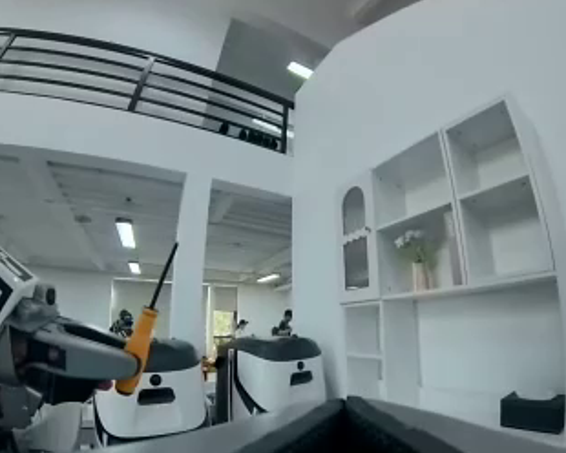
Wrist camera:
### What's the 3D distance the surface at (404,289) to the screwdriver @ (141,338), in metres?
About 1.15 meters

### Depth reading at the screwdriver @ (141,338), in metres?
About 0.26 meters

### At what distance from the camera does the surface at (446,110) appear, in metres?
About 1.20 meters

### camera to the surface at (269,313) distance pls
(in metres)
About 5.34 meters

